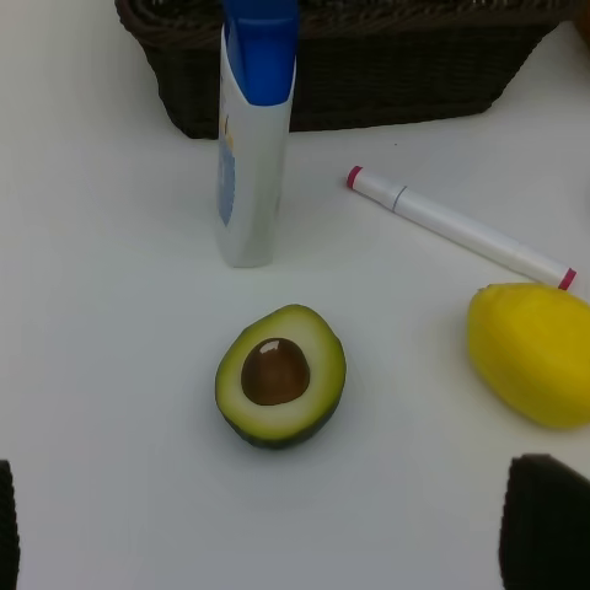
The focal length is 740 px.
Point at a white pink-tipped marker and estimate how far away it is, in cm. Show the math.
Pixel: (457, 226)
Opposite edges: (349, 174), (569, 283)
Apparent span = sqrt((569 - 349)**2 + (283 - 174)**2) = 246 px
Physical span ~ 15.5 cm
Depth = focal length * physical span / apparent span = 740 * 15.5 / 246 = 46.6 cm
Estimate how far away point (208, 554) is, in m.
0.365
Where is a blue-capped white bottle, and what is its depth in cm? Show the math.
Pixel: (253, 128)
Opposite edges: (219, 131), (287, 135)
Apparent span = sqrt((287 - 219)**2 + (135 - 131)**2) = 68 px
Physical span ~ 3.7 cm
Depth = focal length * physical span / apparent span = 740 * 3.7 / 68 = 40.3 cm
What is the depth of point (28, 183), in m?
0.500
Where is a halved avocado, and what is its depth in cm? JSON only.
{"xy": [280, 376], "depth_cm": 37.8}
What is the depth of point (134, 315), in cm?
44.4
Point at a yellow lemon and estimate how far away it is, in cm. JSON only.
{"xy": [545, 353], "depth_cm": 37.6}
